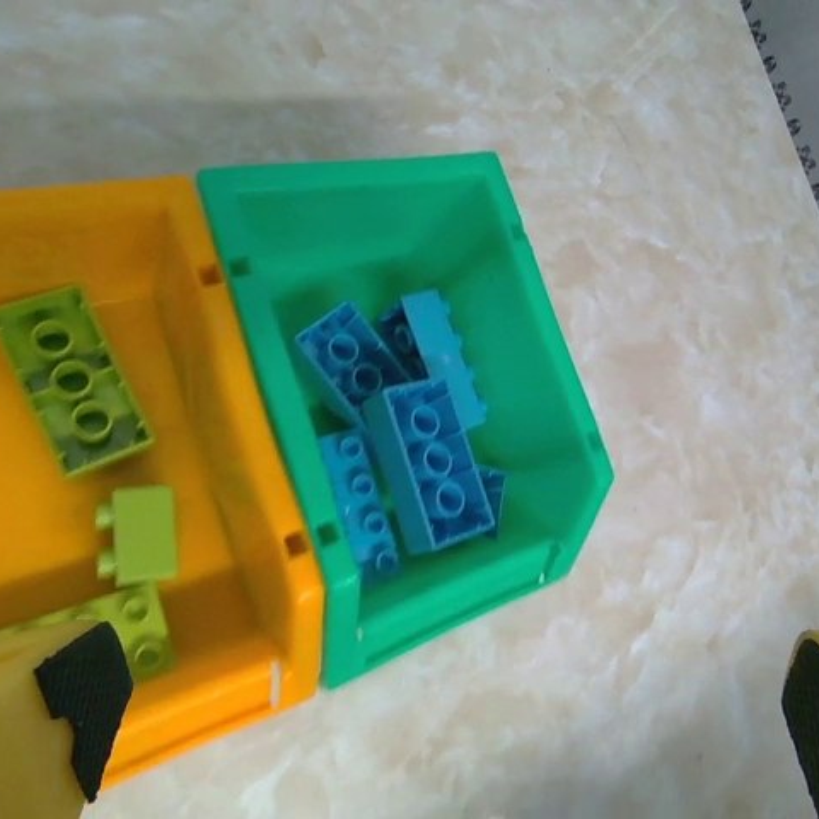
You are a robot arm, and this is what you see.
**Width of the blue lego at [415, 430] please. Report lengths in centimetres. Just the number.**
3.6

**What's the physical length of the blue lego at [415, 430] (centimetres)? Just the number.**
6.5

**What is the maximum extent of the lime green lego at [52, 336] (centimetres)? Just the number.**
6.4

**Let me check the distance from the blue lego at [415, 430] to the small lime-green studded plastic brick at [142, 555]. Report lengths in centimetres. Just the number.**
10.6

